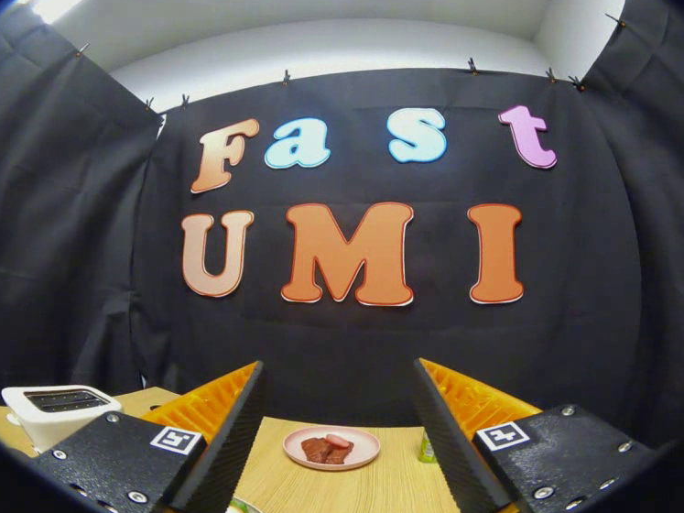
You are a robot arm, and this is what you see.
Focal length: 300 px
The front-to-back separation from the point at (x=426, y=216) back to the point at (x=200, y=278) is 14.0 cm.
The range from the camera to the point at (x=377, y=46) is 133.4 cm.
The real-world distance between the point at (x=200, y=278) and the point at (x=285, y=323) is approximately 36.4 cm.
